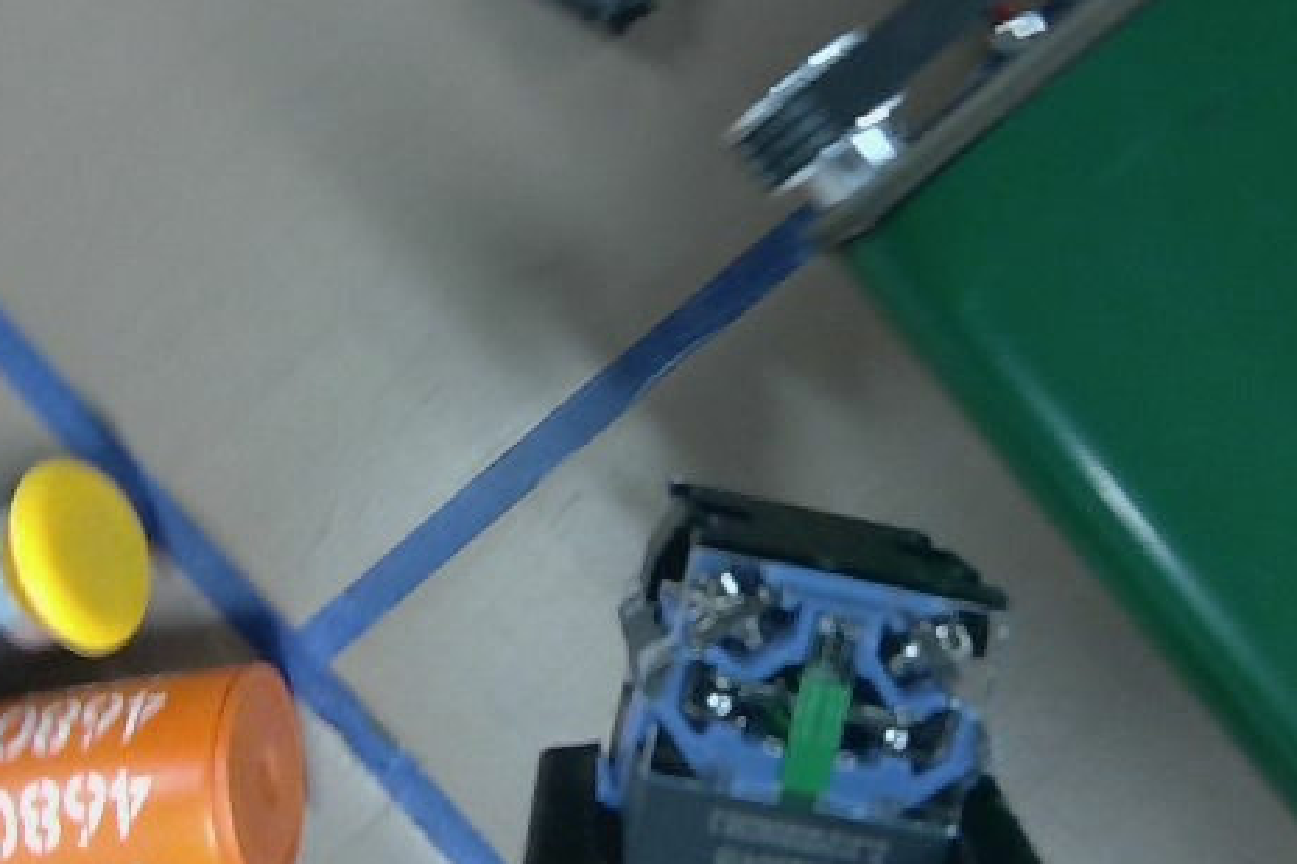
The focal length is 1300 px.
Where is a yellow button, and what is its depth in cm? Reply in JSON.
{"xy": [76, 543], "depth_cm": 25.8}
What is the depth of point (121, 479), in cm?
28.7
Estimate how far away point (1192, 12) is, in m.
0.20
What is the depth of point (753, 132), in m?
0.21
